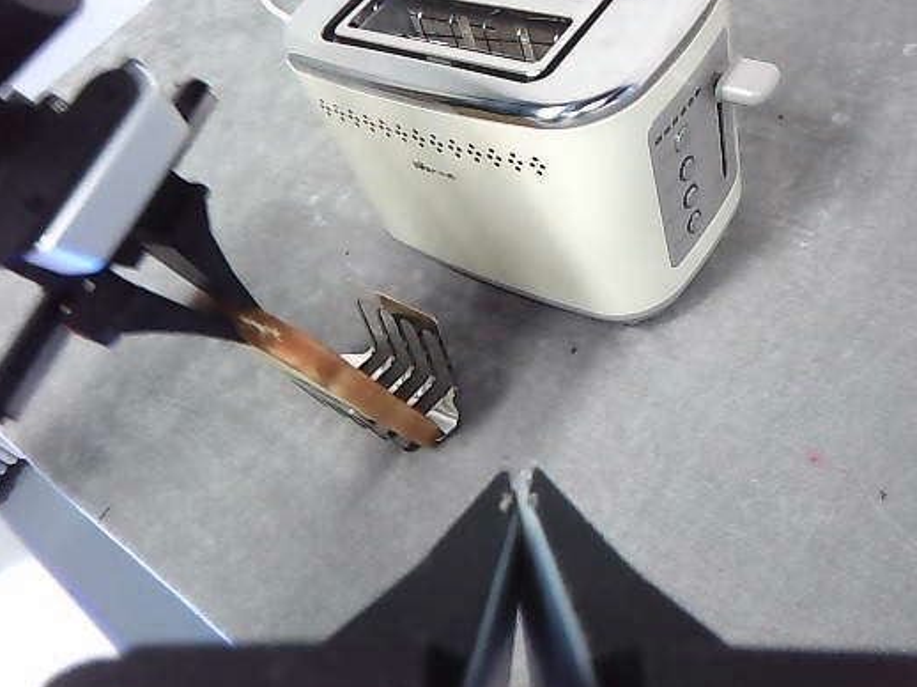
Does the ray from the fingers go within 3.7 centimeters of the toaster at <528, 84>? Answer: no
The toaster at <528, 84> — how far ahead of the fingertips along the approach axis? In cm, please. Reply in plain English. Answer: Along where the gripper points, the separation between its tips and the toaster at <528, 84> is 29.2 centimeters.
